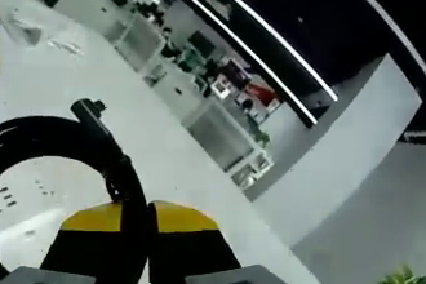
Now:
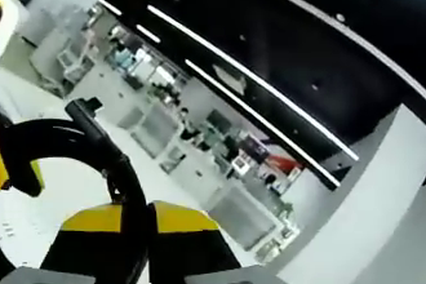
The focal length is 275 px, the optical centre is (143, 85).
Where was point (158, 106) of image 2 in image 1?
[140, 21]
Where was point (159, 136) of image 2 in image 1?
[141, 50]
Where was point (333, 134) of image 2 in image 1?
[315, 71]
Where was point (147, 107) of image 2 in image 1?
[130, 22]
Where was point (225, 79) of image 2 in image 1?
[211, 3]
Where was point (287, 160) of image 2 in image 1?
[266, 91]
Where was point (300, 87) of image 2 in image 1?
[286, 18]
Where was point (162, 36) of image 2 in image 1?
out of view
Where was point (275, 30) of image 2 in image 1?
out of view
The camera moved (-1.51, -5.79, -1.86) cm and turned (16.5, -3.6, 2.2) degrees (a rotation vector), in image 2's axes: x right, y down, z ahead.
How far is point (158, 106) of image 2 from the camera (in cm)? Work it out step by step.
In image 1: (140, 21)
Lens distortion: small
With the camera's turn undone = (140, 21) rotated by (-16.5, 3.6, -2.2) degrees = (156, 101)
Parallax in y = 101 - 106 = -5 px, too small to triangulate
Estimated depth ≈ 262.1 cm
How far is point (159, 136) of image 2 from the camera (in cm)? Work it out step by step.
In image 1: (141, 50)
Lens distortion: small
With the camera's turn undone = (141, 50) rotated by (-16.5, 3.6, -2.2) degrees = (159, 130)
Parallax in y = 130 - 136 = -6 px, too small to triangulate
Estimated depth ≈ 252.0 cm
